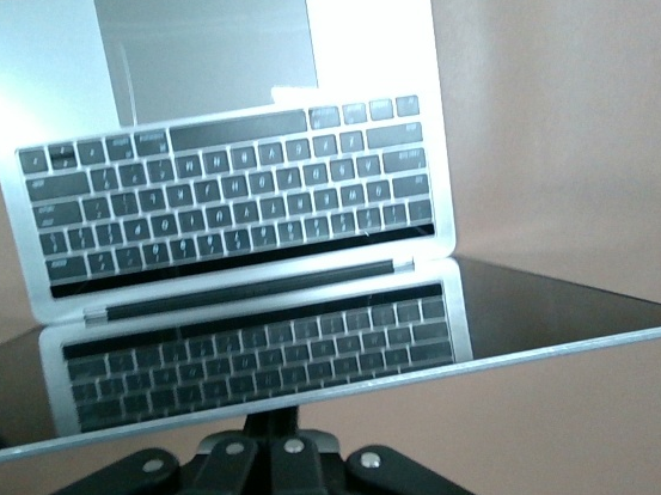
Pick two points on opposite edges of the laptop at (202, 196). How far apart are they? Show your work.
True span ≈ 30.3 cm
Endpoints: (10, 219), (448, 167)
Apparent span = sqrt((448 - 10)^2 + (219 - 167)^2) = 441 px
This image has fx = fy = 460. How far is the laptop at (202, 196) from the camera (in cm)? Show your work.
Distance = focal length * true span / apparent span = 460 * 30.3 / 441 = 31.6 cm
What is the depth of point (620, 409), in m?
0.378
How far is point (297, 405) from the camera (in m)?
0.148
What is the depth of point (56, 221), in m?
0.310
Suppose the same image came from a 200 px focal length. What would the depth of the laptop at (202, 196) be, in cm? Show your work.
Distance = focal length * true span / apparent span = 200 * 30.3 / 441 = 13.7 cm
